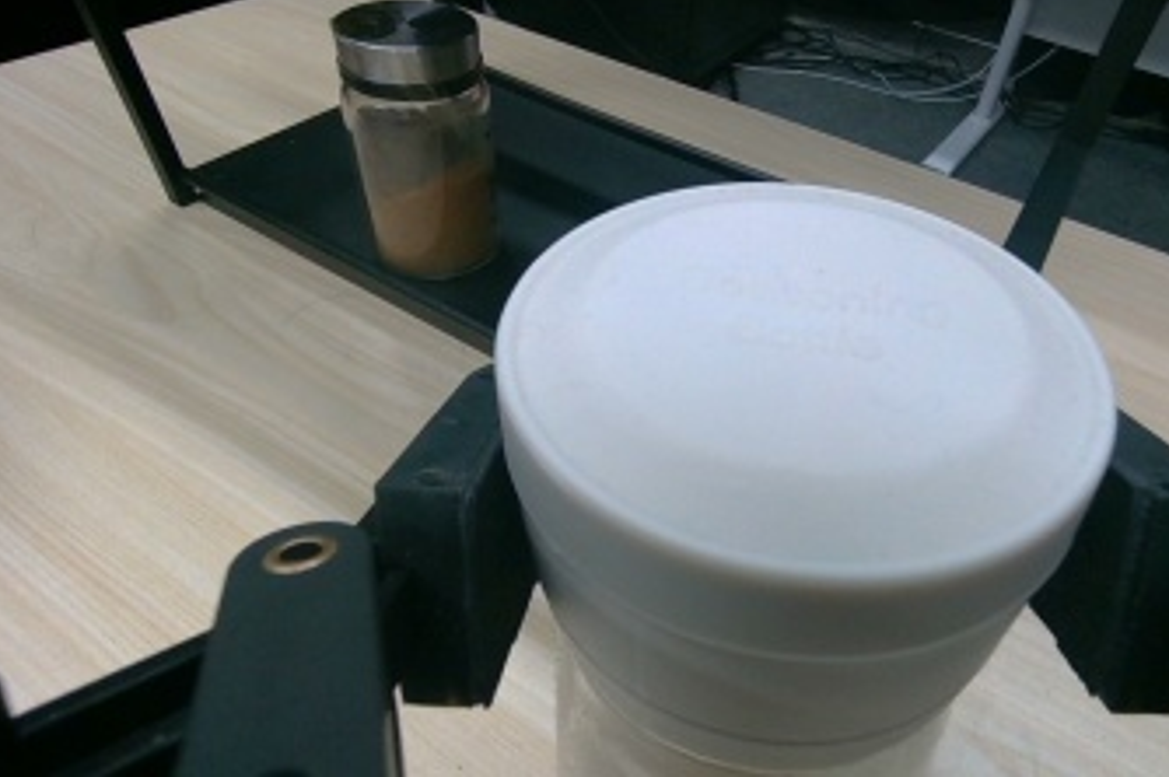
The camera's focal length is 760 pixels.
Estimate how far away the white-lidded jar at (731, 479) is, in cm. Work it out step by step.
Actual size ≈ 5.2 cm
Edge pixels: (512, 479), (1100, 479)
Size in the image = 1100 - 512 = 588 px
Depth = focal length · actual size / size in the image = 760 · 5.2 / 588 = 6.7 cm
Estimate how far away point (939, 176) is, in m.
0.568
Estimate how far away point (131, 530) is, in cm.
27.5
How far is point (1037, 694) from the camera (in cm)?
26.3
